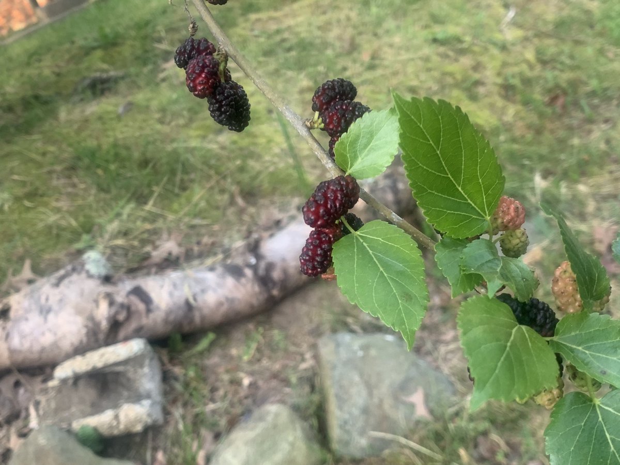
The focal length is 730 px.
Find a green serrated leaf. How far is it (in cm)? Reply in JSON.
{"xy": [449, 165], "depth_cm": 24.3}
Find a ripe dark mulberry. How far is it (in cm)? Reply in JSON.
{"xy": [532, 314], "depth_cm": 25.4}
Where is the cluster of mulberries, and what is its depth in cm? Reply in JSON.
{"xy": [326, 221], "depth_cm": 26.1}
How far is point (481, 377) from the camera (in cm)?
21.3
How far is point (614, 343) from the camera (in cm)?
23.0
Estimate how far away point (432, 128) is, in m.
0.237
